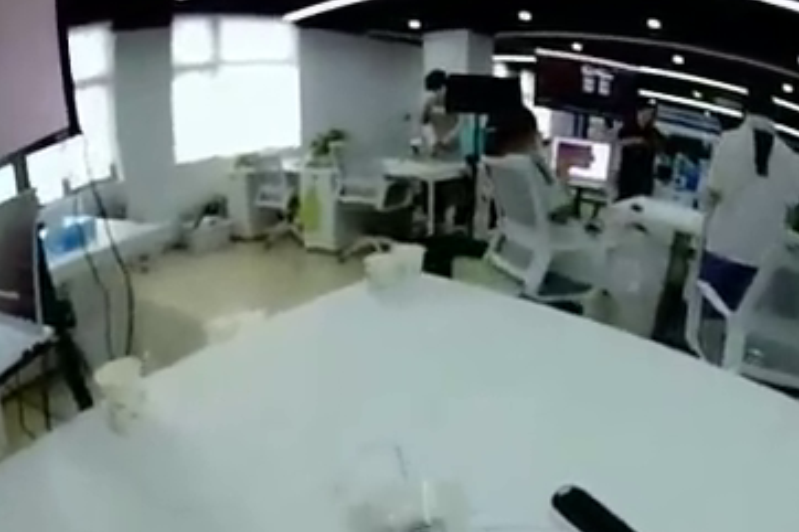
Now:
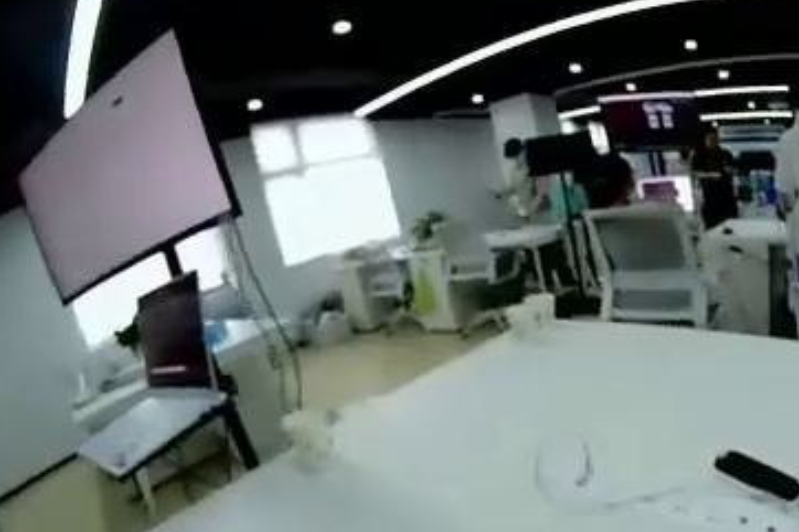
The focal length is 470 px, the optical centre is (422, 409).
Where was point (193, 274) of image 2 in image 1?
[33, 195]
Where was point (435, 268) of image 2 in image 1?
[325, 186]
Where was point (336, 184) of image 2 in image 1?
[246, 86]
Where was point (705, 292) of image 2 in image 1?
[597, 258]
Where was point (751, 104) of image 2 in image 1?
[697, 94]
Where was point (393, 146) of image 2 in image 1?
[315, 56]
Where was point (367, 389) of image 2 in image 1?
[233, 306]
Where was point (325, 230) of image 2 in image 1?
[222, 132]
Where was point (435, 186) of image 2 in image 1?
[348, 103]
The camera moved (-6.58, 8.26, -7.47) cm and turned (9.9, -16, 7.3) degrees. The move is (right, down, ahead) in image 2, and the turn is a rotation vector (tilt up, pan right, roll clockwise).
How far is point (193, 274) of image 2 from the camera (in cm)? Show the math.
Match in image 1: (33, 195)
Lens distortion: too large to triangulate
Estimated depth ≈ 77.2 cm
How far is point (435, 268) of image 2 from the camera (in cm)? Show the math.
Match in image 1: (325, 186)
Lens distortion: too large to triangulate
Estimated depth ≈ 399.5 cm
